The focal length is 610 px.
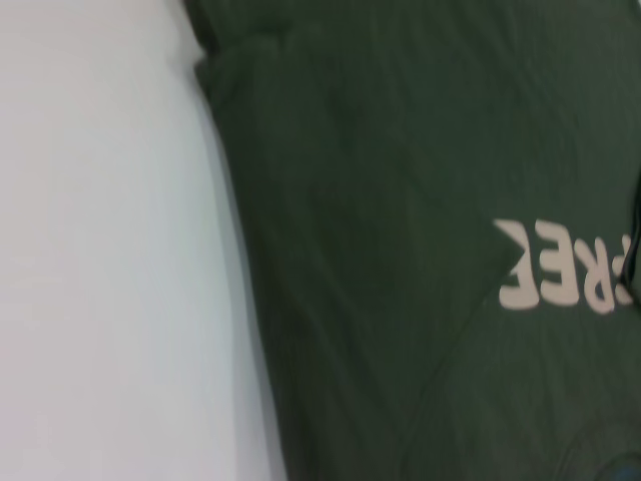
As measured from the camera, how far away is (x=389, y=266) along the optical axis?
313 mm

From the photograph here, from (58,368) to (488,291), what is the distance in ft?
0.749

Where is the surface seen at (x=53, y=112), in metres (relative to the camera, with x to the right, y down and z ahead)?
(-0.105, -0.053, 0.249)

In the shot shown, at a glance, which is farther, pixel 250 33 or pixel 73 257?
pixel 250 33

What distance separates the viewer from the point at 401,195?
0.338 m

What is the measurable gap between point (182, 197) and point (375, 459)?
142 millimetres

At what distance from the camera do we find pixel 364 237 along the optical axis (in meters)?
0.311

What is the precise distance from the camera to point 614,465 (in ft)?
1.169

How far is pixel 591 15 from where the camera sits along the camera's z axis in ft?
1.846

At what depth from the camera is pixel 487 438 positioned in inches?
12.11

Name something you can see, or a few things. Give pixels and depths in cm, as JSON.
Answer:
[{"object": "shirt", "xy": [401, 200], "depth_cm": 33.7}]

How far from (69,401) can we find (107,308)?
3.6 centimetres

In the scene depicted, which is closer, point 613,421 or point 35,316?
point 35,316

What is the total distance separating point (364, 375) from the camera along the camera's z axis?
0.919 ft

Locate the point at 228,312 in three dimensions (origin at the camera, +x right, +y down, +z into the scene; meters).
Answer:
(-0.036, 0.029, 0.259)

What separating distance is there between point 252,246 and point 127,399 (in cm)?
8.4

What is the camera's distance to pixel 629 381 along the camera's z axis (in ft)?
1.288

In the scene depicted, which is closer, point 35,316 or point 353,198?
point 35,316
